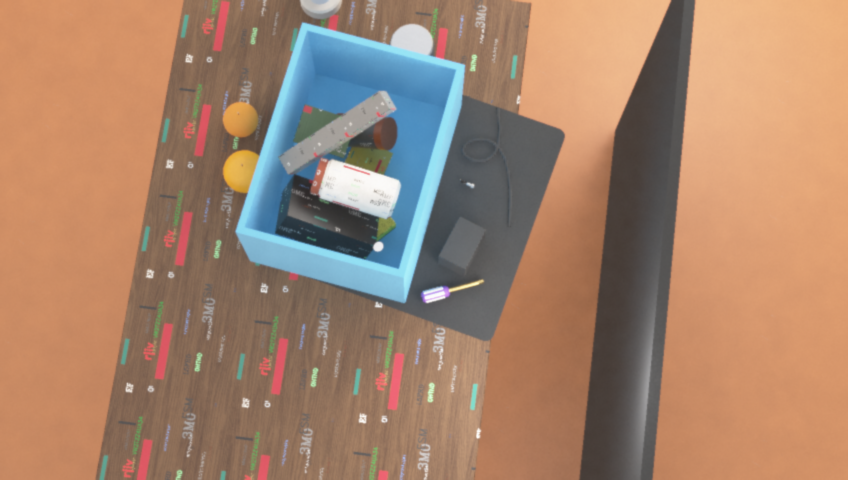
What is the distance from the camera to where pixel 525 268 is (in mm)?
3365

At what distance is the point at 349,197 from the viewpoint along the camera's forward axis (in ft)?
8.099

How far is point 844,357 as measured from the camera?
10.881ft

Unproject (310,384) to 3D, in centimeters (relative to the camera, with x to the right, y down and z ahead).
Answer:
(-20.8, 26.4, 257.3)

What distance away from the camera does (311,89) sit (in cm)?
270.7

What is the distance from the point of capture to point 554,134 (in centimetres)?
269.1

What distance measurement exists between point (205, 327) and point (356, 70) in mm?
555

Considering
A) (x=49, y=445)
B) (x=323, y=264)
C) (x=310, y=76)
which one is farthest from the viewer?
(x=49, y=445)

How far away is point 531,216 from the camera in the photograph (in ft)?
8.698

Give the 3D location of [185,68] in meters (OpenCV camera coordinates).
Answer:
(-0.461, -0.332, 2.720)

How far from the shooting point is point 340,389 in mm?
2571

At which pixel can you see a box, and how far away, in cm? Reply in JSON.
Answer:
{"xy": [324, 221], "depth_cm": 248.8}

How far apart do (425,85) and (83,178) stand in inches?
45.80

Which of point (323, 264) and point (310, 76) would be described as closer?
point (323, 264)

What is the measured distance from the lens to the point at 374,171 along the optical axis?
2618mm

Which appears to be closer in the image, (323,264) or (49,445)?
(323,264)

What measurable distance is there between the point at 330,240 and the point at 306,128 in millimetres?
211

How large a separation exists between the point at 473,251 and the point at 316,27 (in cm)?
49.3
